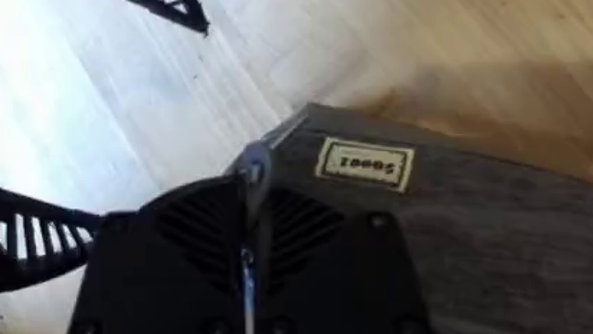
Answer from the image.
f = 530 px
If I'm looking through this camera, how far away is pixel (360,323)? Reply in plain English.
About 11.5 cm from the camera.
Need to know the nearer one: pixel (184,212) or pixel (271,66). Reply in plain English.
The nearer one is pixel (184,212).
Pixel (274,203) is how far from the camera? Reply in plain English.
About 16.2 cm.
